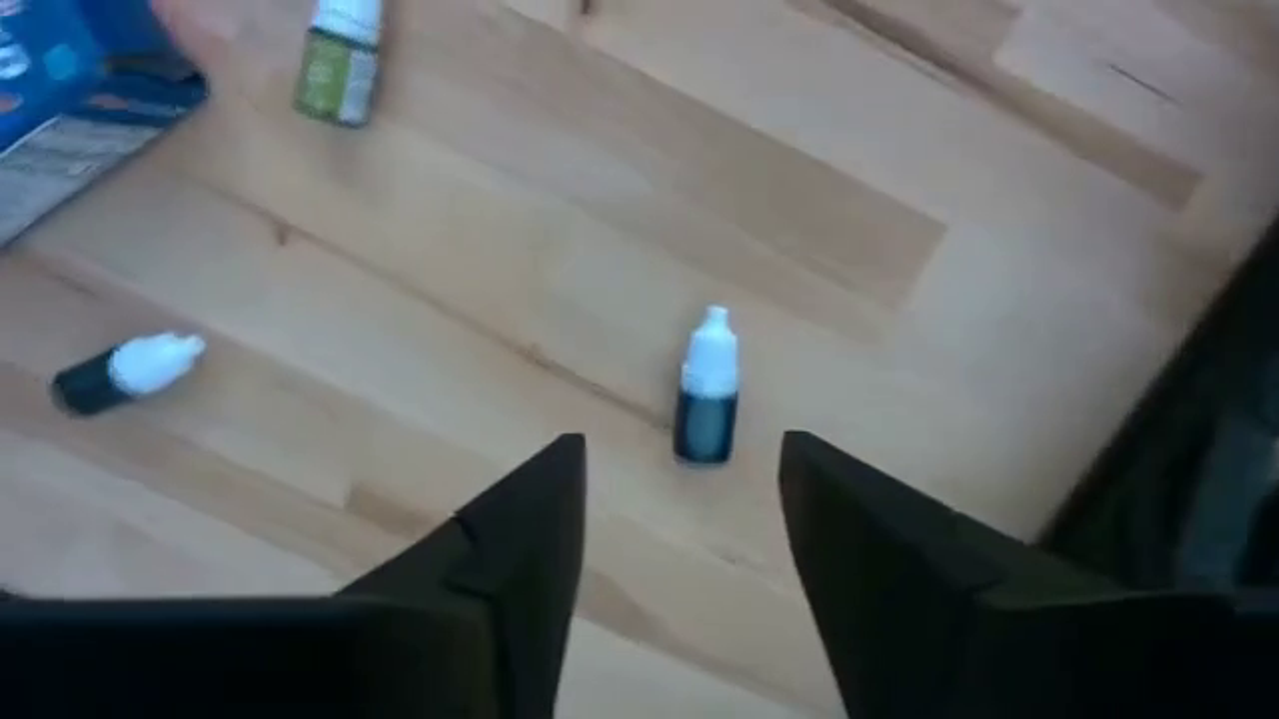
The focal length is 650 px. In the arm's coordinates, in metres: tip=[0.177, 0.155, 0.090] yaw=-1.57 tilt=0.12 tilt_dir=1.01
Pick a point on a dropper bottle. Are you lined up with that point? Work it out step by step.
Dropper bottle: pixel (708, 378)
Spot straight below the gripper: (704, 330)
Offset right in the picture: about 0.001 m
Offset up in the picture: about -0.014 m
Picture right, in the arm's axes = (cos(yaw), sin(yaw)) = (cos(-1.57), sin(-1.57)) = (0.001, -1.000)
Picture up, in the arm's axes = (-sin(yaw), cos(yaw)) = (1.000, 0.001)
Move = offset right * picture right + offset up * picture up = 0.001 * (0.001, -1.000) + (-0.014) * (1.000, 0.001) = (-0.014, -0.001) m
Target = tip + move = (0.177, 0.155) + (-0.014, -0.001) = (0.163, 0.154) m
Length of the move = sqrt((-0.014)^2 + (-0.001)^2) = 0.014 m
Lined up (within 0.02 m)? 0.014 < 0.02, so yes
